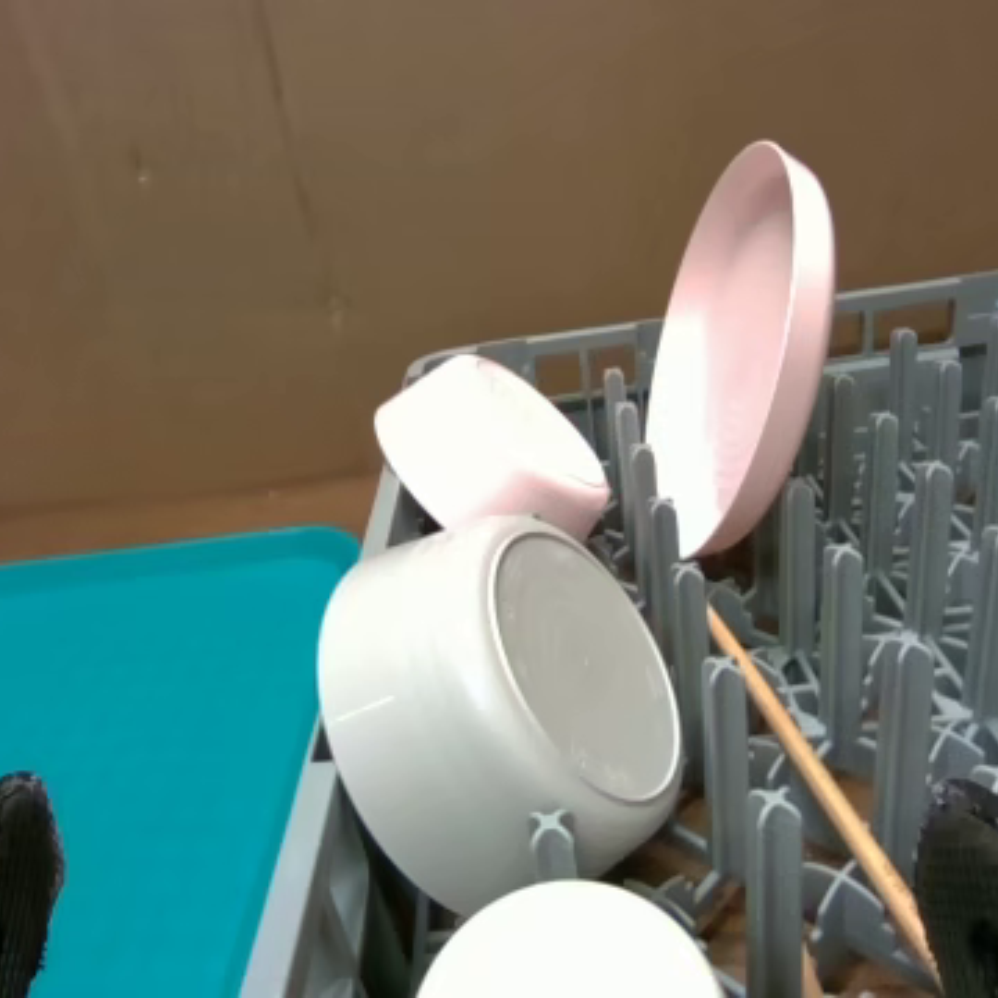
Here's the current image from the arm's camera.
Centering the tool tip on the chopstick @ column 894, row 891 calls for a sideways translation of 109 mm to the right.
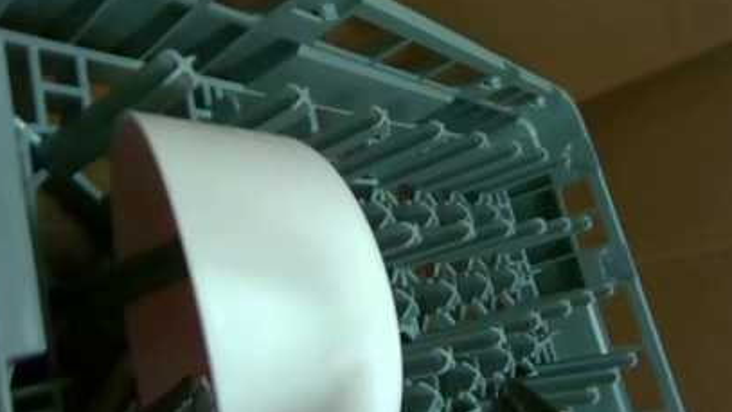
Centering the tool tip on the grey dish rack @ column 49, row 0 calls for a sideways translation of 100 mm to the left.
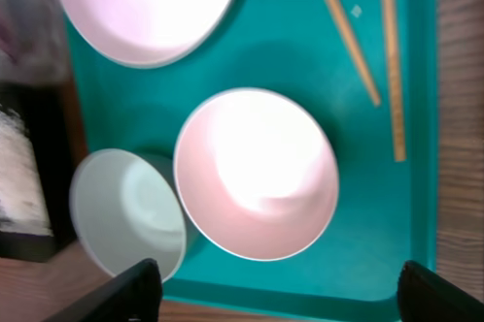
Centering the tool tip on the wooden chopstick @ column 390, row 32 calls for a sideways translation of 73 mm to the right.
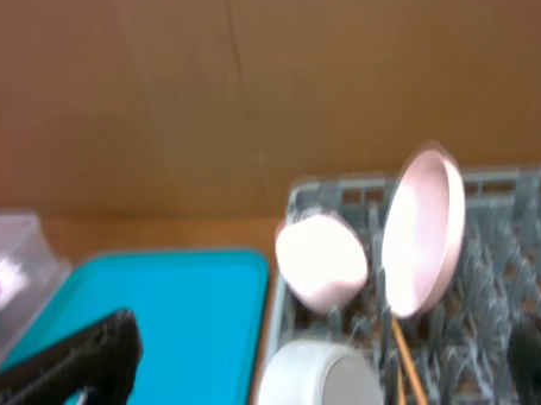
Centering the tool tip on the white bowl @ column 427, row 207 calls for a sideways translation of 123 mm to the right.
